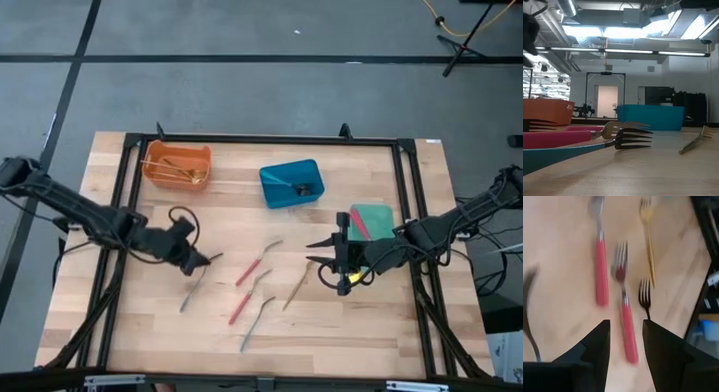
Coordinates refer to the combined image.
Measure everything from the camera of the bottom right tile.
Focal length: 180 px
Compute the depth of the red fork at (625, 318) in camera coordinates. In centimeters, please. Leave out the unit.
27.3

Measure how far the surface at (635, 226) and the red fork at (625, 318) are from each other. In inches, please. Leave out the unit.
7.0

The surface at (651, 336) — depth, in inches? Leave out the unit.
3.4

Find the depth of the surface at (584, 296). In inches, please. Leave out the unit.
9.1

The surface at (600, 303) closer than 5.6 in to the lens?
No

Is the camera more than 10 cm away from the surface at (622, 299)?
Yes

